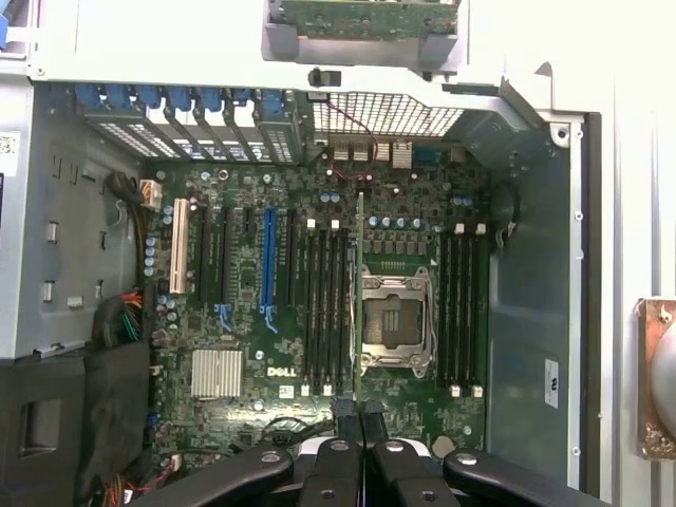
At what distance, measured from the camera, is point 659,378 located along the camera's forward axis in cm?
40.3

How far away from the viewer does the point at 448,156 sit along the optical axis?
1.295 ft

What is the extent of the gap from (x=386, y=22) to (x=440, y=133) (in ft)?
0.372

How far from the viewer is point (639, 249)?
1.383ft

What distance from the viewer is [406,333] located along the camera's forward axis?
0.385 metres

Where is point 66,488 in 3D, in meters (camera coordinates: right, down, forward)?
(-0.169, 0.143, 0.256)

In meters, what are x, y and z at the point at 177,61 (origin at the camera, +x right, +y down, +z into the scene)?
(-0.093, -0.116, 0.242)

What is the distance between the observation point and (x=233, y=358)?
376 mm

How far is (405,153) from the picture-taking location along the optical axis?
1.203ft

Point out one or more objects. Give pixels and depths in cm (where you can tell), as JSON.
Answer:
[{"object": "ram", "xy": [358, 296]}, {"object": "CPU socket", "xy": [393, 323], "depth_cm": 38.5}, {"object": "motherboard", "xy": [242, 317], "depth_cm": 38.5}]

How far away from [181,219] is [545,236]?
0.980 ft

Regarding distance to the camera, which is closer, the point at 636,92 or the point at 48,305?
the point at 48,305

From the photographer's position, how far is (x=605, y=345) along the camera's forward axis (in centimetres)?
24.5

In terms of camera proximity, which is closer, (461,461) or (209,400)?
(461,461)

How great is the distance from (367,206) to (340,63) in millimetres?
152

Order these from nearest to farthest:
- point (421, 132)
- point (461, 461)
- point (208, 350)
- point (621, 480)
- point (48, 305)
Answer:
point (461, 461) → point (48, 305) → point (421, 132) → point (208, 350) → point (621, 480)

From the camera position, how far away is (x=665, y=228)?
42.5 centimetres

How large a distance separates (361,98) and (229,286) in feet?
0.670
